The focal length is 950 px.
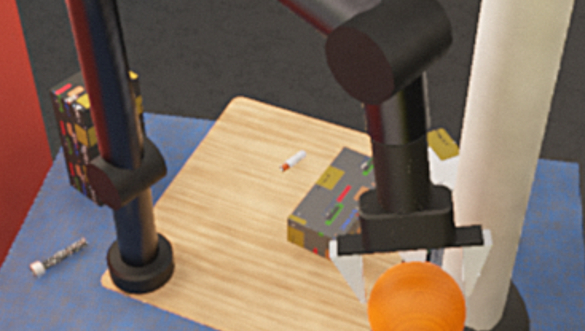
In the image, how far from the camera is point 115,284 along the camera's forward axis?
3.855 feet

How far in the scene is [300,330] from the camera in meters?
1.141

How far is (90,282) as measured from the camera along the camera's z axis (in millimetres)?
1193

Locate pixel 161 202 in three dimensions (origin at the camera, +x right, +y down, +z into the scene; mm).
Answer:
(-174, 49, 1283)

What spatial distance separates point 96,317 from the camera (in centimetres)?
115.7

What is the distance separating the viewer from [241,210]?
1.273 metres

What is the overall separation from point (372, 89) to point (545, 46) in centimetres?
16.9

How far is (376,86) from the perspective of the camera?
0.647m

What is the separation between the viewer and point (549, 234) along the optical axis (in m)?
1.247

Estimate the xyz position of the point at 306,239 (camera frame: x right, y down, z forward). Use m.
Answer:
(0.018, 0.093, 1.210)

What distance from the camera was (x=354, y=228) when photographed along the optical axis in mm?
1209

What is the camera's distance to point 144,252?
114.5 centimetres

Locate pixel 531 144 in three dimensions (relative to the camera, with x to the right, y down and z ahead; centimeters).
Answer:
(20.4, -1.8, 81.0)
